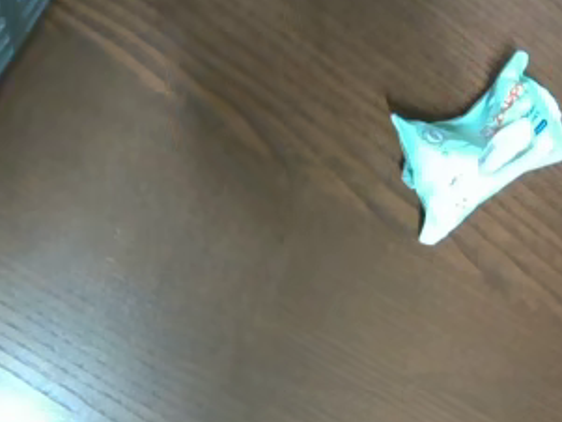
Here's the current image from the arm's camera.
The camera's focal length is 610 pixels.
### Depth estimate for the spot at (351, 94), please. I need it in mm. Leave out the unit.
383

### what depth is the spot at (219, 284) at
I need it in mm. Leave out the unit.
357

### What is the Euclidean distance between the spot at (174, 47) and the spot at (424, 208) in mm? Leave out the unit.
178

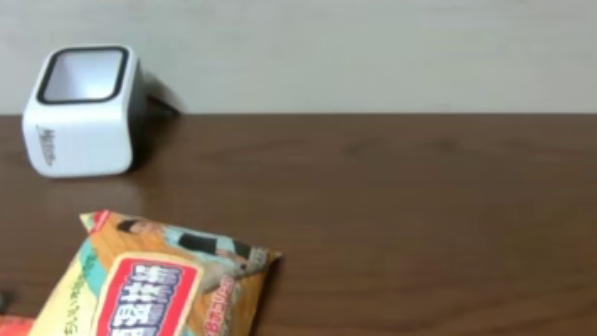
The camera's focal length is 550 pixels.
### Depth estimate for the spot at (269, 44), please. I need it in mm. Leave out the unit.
588

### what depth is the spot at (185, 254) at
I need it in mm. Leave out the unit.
323

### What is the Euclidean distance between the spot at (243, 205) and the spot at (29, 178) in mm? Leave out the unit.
208

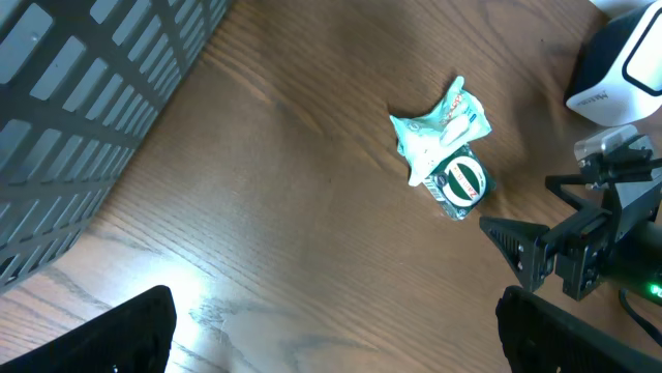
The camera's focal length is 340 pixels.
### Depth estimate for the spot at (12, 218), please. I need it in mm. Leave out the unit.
171

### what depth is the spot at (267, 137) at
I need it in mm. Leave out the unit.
348

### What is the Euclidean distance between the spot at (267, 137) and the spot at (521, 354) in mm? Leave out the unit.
306

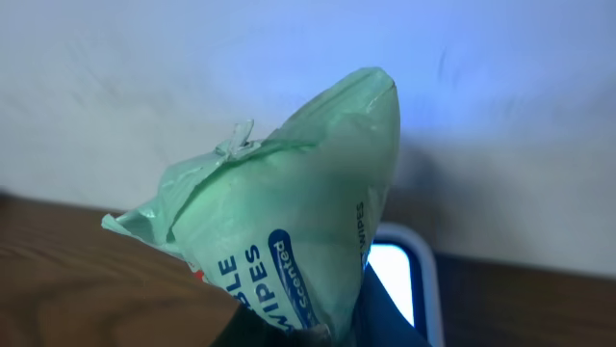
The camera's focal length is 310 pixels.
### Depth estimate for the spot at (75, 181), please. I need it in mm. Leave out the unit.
299

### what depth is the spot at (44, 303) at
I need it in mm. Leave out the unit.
275

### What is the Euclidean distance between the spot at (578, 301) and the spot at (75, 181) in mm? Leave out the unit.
431

